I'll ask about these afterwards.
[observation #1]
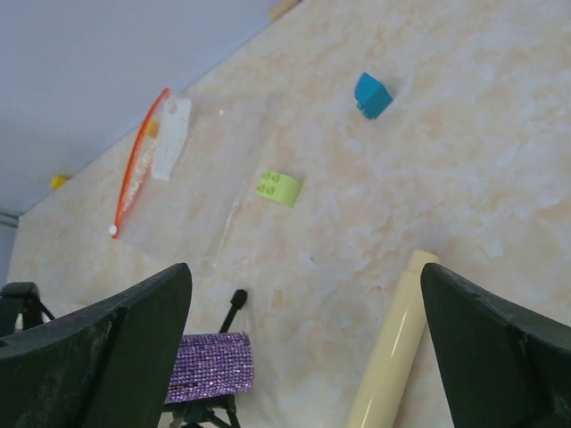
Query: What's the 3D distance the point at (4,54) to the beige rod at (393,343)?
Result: 70.0 centimetres
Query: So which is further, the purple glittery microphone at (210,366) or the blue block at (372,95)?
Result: the blue block
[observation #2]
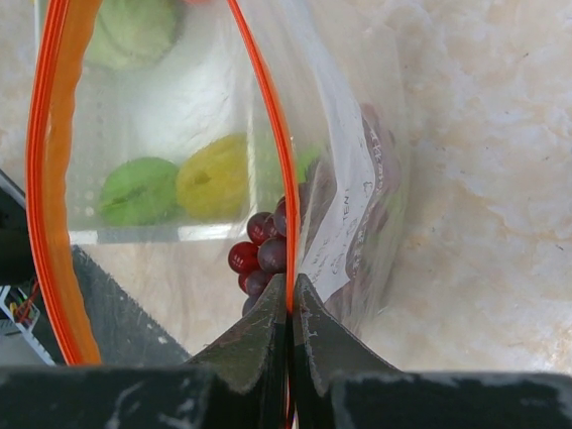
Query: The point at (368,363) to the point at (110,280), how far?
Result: 43.0 centimetres
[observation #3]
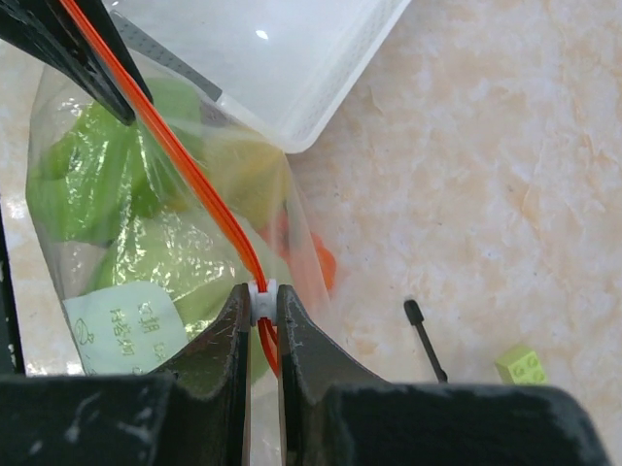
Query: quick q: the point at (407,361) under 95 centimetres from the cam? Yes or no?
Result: yes
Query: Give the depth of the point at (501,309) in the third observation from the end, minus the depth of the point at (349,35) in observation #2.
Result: -25.9 centimetres
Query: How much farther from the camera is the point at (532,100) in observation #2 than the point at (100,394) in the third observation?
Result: 26.5 centimetres
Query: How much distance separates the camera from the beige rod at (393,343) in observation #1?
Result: 29.8 centimetres
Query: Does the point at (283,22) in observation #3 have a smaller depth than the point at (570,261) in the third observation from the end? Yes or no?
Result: no
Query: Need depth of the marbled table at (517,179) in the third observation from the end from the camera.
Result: 31.1 centimetres
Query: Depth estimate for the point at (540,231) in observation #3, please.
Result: 42.4 centimetres
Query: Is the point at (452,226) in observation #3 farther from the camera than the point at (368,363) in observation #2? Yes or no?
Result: yes
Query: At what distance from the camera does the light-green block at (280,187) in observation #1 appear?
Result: 44.9 centimetres
